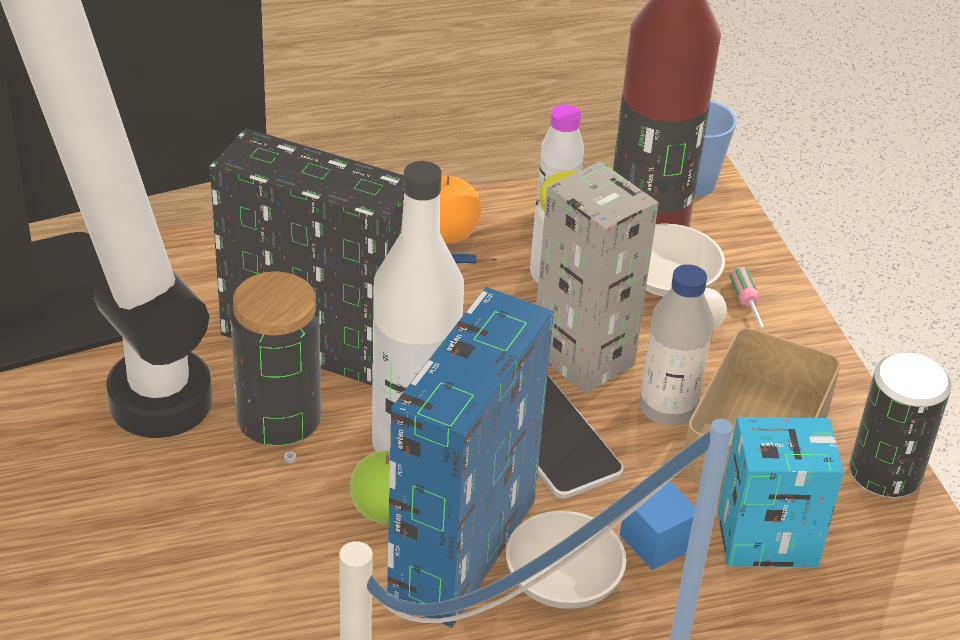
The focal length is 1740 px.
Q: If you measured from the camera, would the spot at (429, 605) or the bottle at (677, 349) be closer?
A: The spot at (429, 605)
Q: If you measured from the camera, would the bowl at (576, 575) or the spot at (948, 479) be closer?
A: The bowl at (576, 575)
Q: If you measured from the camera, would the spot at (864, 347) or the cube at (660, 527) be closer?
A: The cube at (660, 527)
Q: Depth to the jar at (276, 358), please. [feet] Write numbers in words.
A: Five feet
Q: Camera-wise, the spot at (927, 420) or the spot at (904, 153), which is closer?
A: The spot at (927, 420)
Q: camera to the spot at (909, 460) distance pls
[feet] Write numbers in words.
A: Five feet
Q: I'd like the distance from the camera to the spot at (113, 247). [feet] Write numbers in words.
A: Five feet
